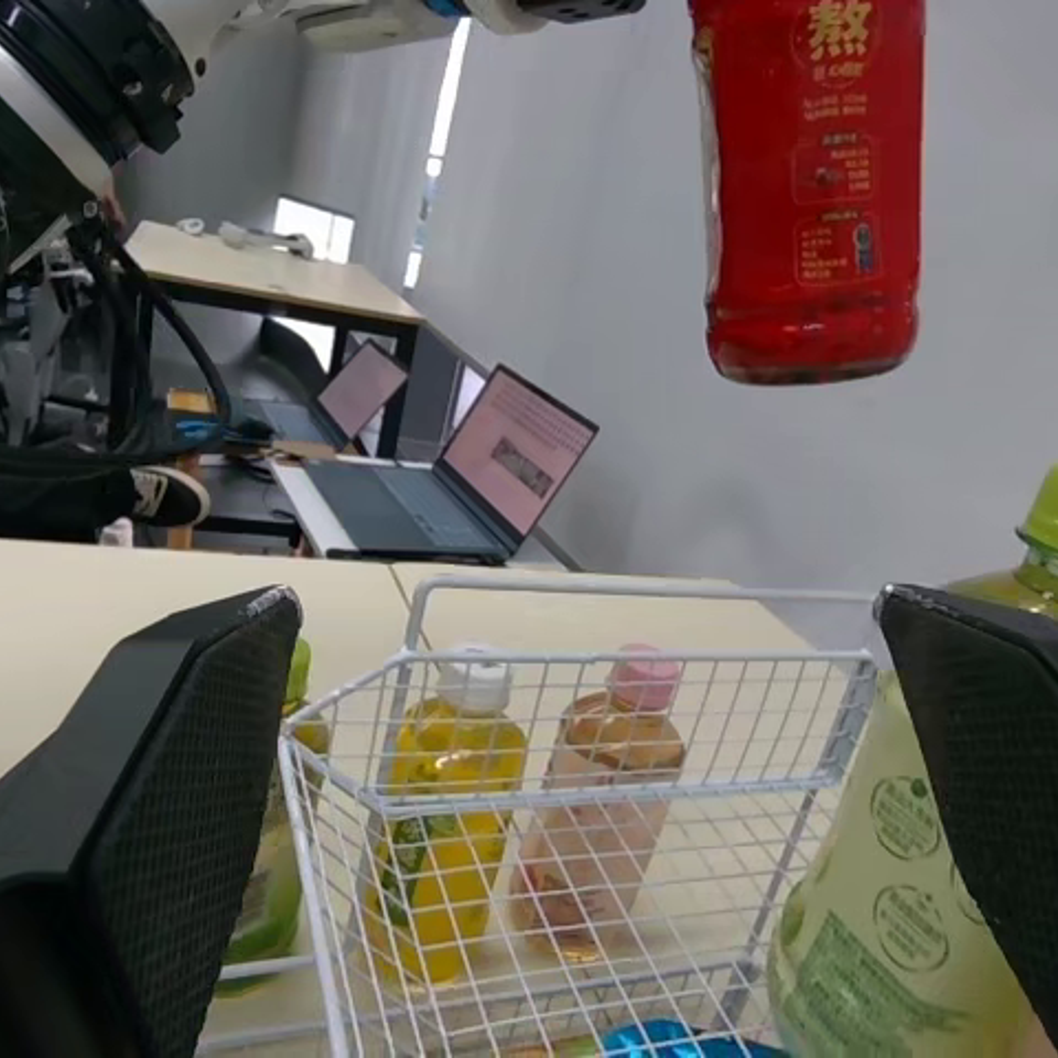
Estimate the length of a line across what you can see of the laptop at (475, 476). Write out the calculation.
Physical size ≈ 32.5 cm
Opposite edges: (354, 537), (589, 421)
Size in pixels = √((589 − 354)² + (537 − 421)²) = 262 px
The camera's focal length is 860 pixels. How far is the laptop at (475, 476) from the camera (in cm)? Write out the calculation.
Depth = focal length × physical size / size in pixels = 860 × 32.5 / 262 = 106.7 cm
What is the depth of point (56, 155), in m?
0.248
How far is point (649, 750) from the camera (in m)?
0.379
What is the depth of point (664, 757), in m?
0.382
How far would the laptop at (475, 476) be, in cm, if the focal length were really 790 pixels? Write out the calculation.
Depth = focal length × physical size / size in pixels = 790 × 32.5 / 262 = 98.0 cm
